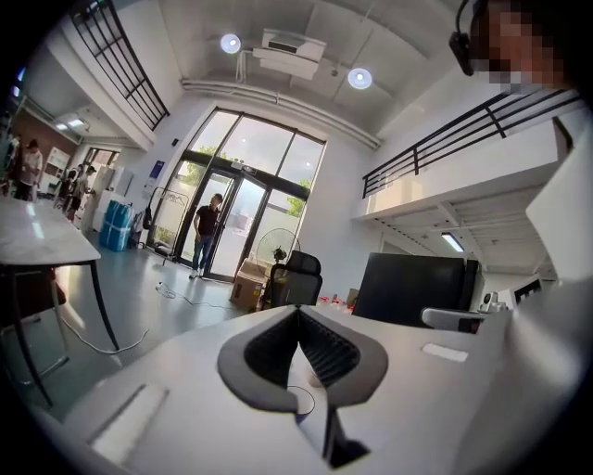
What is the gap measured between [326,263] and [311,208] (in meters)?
1.325

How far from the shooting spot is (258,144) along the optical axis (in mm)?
3251

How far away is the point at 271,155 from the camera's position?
3.298 metres

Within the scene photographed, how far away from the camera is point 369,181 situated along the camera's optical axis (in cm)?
322.7

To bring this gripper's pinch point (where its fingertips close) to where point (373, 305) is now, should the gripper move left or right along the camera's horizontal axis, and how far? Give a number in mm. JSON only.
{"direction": "right", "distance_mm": 264}

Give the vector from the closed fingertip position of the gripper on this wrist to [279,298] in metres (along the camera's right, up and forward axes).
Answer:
(-0.135, -0.404, 0.884)

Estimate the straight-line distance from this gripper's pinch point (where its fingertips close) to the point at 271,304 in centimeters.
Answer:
97.2

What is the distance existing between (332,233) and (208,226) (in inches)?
109.30

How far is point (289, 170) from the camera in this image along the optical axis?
11.056ft

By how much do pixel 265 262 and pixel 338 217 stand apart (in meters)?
1.976

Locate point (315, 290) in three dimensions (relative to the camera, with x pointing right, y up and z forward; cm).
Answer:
(17.1, -47.9, 119.6)

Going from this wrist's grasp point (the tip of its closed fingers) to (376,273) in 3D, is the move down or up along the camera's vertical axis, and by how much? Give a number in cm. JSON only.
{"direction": "down", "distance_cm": 7.9}

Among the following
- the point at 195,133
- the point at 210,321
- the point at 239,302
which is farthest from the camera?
the point at 195,133

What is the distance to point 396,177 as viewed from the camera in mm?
2378

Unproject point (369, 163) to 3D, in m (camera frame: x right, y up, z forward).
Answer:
(2.127, 2.147, 3.540)

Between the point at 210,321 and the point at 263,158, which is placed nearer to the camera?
the point at 210,321

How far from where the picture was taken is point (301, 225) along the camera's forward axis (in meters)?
3.112

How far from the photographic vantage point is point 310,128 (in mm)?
3322

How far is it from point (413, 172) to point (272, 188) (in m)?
2.970

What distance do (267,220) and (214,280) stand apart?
1.807m

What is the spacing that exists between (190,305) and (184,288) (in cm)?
50.4

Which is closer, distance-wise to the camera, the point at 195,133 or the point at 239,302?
the point at 239,302

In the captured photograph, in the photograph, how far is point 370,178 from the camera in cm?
323.2

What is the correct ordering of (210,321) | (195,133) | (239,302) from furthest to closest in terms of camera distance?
(195,133)
(239,302)
(210,321)

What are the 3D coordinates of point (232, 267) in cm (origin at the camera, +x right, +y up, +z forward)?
(-146.4, -69.5, 299.3)

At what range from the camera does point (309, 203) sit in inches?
125.68

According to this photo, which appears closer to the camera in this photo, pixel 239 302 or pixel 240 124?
pixel 239 302
